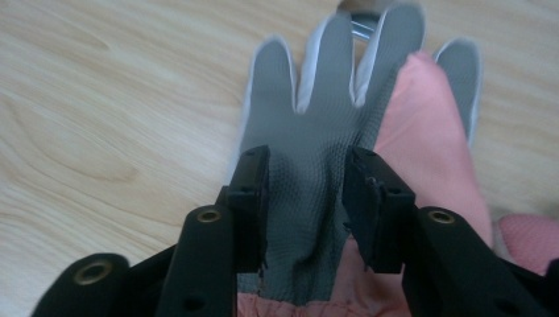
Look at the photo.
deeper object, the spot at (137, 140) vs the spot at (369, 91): the spot at (137, 140)
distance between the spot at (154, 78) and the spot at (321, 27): 3.9 inches
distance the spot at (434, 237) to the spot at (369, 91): 2.9 inches
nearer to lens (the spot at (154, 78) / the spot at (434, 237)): the spot at (434, 237)
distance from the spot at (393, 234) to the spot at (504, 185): 4.1 inches
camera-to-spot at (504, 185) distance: 5.5 inches
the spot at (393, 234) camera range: 2.9 inches
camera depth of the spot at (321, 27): 5.8 inches
